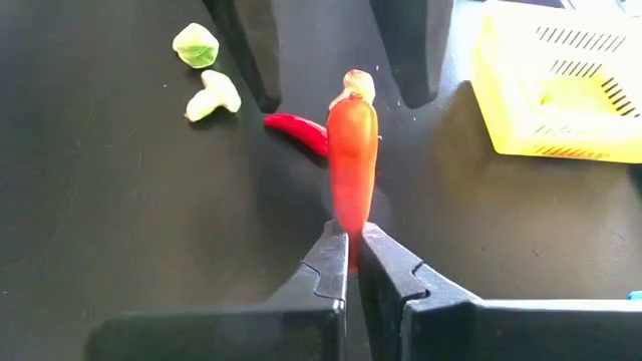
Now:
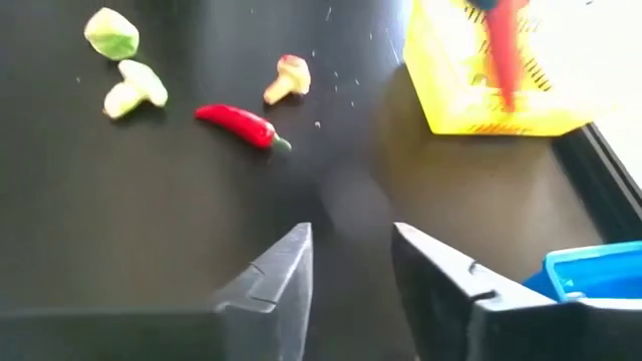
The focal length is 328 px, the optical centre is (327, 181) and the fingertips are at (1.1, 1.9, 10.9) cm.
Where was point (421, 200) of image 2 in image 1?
[479, 220]
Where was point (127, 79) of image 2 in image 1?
[208, 87]
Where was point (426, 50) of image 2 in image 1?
[495, 69]
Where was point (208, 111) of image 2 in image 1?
[276, 120]
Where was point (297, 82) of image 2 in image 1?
[362, 96]
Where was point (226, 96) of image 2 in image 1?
[293, 107]
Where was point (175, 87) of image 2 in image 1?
[246, 95]
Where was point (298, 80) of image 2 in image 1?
[363, 94]
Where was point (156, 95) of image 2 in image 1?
[231, 102]
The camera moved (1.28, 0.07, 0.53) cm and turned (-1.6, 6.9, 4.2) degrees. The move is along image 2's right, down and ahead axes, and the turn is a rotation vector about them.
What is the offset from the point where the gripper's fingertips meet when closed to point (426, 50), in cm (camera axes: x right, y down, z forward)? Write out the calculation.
Match in image 1: (495, 69)
Lens distortion: small
Without the rotation = (495, 69) rotated by (1.6, -6.9, -4.2) degrees = (441, 54)
Parallax in x = 441 - 426 = 15 px
Pixels from centre = 441 - 327 = 114 px
Depth = (focal length × move right - pixels from centre × move ahead) / parallax = (328 × 1.28 - 114 × 0.53) / 15 = (419.84 - 60.42) / 15 = 359.42 / 15 = 24.0 cm
Right of the camera = (x - centre x) × depth / focal length = (426 - 327) × 24.0 / 328 = 7.2 cm
Down from the camera = (y - centre y) × depth / focal length = (50 - 181) × 24.0 / 328 = -9.6 cm
From the fingertips = (right, down, depth) - fingertips = (7.2, -9.6, 24.0) - (1.1, 1.9, 10.9) = (6.1, -11.5, 13.1) cm
Between the fingers? no
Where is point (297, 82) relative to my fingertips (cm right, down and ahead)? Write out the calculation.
Match in image 1: (362, 96)
Lens distortion: small
Without the rotation = (362, 96) rotated by (1.6, -6.9, -4.2) degrees = (316, 86)
Parallax in x = 316 - 297 = 19 px
Pixels from centre = 316 - 327 = -11 px
Depth = (focal length × move right - pixels from centre × move ahead) / parallax = (328 × 1.28 - (-11) × 0.53) / 19 = (419.84 - (-5.83)) / 19 = 425.67 / 19 = 22.4 cm
Right of the camera = (x - centre x) × depth / focal length = (297 - 327) × 22.4 / 328 = -2.0 cm
Down from the camera = (y - centre y) × depth / focal length = (82 - 181) × 22.4 / 328 = -6.8 cm
From the fingertips = (right, down, depth) - fingertips = (-2.0, -6.8, 22.4) - (1.1, 1.9, 10.9) = (-3.1, -8.7, 11.5) cm
Between the fingers? no
